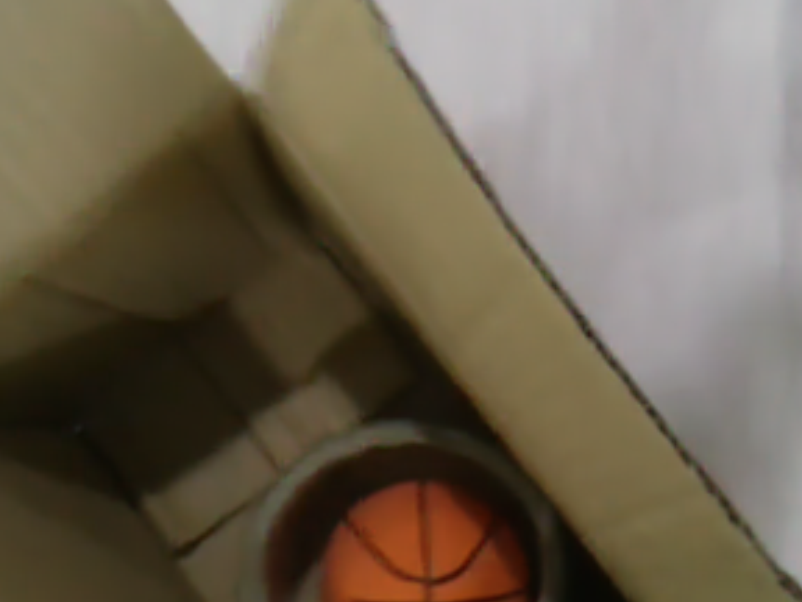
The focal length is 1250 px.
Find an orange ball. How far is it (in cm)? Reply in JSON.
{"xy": [424, 564], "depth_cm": 33.1}
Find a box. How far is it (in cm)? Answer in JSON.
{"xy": [96, 263], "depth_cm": 27.5}
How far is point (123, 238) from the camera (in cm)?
27.3
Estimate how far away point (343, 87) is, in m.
0.220
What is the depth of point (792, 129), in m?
0.389
